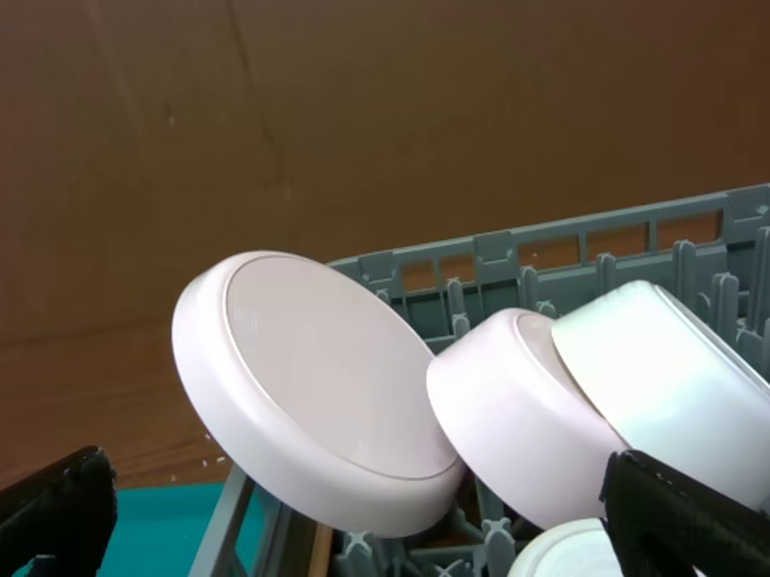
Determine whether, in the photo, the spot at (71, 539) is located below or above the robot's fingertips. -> below
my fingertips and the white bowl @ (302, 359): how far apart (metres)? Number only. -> 0.161
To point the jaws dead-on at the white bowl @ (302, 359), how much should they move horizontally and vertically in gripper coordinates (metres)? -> 0.029 left, then 0.066 down
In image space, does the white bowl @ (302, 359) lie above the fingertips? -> yes
